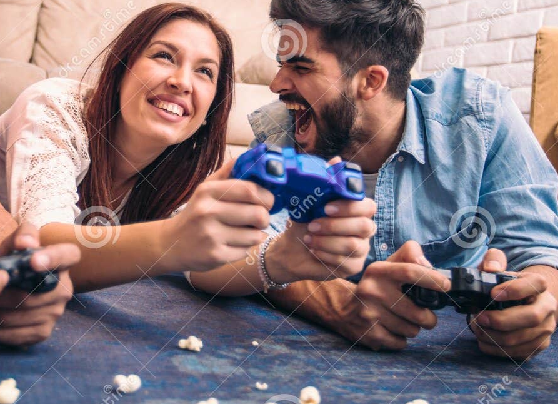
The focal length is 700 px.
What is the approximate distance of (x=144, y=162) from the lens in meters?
1.34

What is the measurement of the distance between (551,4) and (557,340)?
1683 mm

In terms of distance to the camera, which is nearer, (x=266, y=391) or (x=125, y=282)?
(x=266, y=391)

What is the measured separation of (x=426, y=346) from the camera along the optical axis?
1050 millimetres

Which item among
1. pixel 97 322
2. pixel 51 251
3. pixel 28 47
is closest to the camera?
pixel 51 251

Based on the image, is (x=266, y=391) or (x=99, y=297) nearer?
(x=266, y=391)

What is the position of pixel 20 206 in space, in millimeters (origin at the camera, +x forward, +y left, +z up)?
(1011, 388, -8)

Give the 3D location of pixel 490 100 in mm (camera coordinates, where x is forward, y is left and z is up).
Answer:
(1324, -384, 188)

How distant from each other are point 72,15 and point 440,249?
1738mm

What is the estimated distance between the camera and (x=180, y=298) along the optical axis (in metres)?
1.15

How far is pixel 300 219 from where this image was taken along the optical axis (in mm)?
904

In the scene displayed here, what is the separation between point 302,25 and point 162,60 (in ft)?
0.94

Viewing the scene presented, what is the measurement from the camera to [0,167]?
4.48 ft

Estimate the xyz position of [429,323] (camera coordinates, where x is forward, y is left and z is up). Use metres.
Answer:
(0.94, -0.19, -0.15)

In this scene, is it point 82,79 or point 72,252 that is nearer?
point 72,252

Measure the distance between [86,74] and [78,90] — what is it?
127 millimetres

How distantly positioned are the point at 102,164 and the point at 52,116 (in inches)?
6.2

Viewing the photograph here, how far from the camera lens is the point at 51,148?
3.49ft

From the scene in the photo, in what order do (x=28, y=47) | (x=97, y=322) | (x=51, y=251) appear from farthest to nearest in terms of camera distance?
(x=28, y=47) → (x=97, y=322) → (x=51, y=251)

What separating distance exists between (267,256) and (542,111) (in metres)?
1.48

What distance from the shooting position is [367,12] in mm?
1359

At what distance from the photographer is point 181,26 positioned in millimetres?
1250

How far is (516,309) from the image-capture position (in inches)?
38.0
